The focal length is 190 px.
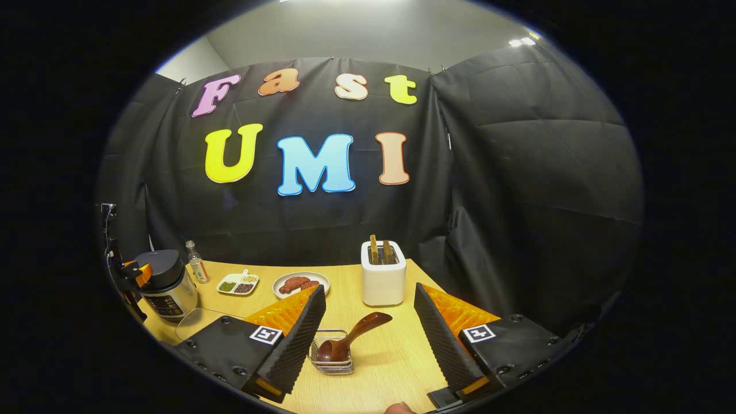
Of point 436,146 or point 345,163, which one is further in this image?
point 436,146

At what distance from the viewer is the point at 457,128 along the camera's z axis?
0.867 metres

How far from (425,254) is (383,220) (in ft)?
1.125

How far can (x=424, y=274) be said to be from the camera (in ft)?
2.158

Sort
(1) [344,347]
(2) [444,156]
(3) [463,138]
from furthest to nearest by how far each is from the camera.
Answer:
1. (2) [444,156]
2. (3) [463,138]
3. (1) [344,347]

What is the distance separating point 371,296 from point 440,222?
0.689 meters

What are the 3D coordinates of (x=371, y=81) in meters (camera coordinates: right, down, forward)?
(0.016, -0.928, 0.889)

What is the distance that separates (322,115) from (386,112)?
1.202 feet

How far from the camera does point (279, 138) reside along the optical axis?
30.37 inches

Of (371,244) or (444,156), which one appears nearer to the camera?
(371,244)

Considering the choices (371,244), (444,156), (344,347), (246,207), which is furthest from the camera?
(444,156)

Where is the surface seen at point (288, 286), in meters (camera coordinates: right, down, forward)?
(-0.287, 0.305, 0.560)

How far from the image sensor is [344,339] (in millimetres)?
234

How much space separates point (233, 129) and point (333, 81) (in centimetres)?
64.4

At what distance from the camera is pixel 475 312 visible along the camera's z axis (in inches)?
3.29

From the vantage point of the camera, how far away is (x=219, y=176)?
670 millimetres

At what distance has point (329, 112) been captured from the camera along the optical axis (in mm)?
836

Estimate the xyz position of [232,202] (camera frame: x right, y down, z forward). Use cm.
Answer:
(-67.2, -4.6, 72.5)

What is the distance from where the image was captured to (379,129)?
928 mm

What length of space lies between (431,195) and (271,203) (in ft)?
2.791

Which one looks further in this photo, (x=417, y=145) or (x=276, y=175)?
(x=417, y=145)

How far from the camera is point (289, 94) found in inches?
29.29

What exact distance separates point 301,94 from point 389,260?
3.349ft
